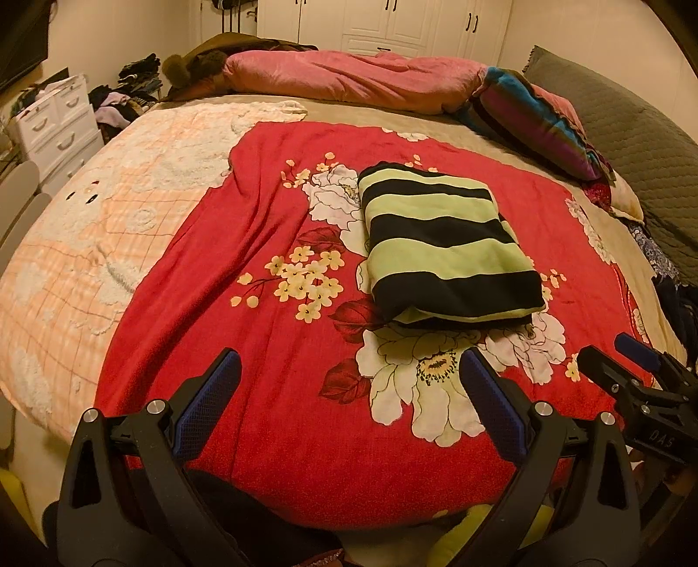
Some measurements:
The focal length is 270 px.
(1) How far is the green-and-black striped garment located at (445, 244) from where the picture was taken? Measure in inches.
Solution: 10.7
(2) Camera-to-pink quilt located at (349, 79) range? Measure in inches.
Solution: 26.9
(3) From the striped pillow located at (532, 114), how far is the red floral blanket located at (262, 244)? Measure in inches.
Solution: 32.9
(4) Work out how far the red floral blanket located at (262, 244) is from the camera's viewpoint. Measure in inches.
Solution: 12.3
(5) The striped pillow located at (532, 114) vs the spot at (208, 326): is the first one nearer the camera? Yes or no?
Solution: no
